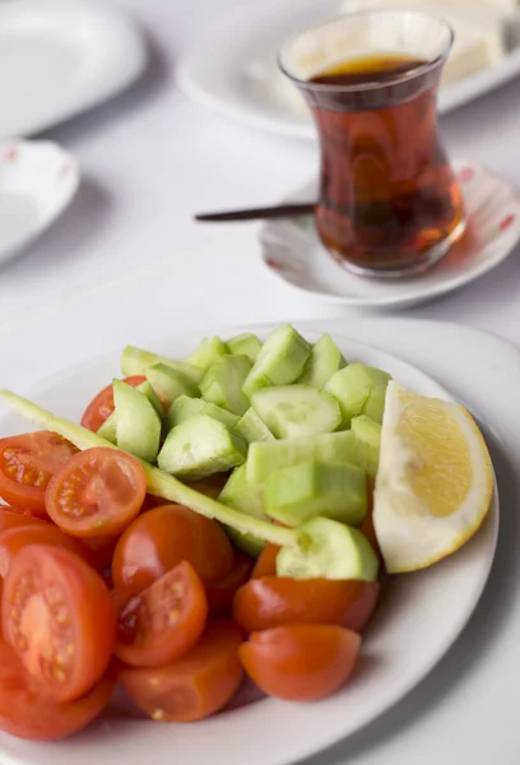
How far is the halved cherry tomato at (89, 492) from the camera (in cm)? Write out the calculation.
Opposite edges: (45, 494), (146, 494)
Physical span ≈ 2.8 cm
Apparent span = 146 - 45 = 101 px
Focal length ≈ 1870 px
Depth = focal length * physical span / apparent span = 1870 * 2.8 / 101 = 51.8 cm
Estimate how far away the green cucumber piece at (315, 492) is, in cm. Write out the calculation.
Opposite edges: (263, 494), (367, 490)
Physical span ≈ 2.8 cm
Apparent span = sqrt((367 - 263)^2 + (494 - 490)^2) = 104 px
Depth = focal length * physical span / apparent span = 1870 * 2.8 / 104 = 50.3 cm
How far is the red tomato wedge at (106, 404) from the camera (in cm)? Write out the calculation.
Opposite edges: (136, 375), (86, 428)
Physical span ≈ 2.3 cm
Apparent span = sqrt((136 - 86)^2 + (428 - 375)^2) = 73 px
Depth = focal length * physical span / apparent span = 1870 * 2.3 / 73 = 58.9 cm
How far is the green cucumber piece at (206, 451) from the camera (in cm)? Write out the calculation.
Opposite edges: (157, 455), (245, 455)
Physical span ≈ 2.5 cm
Apparent span = 245 - 157 = 88 px
Depth = focal length * physical span / apparent span = 1870 * 2.5 / 88 = 53.1 cm
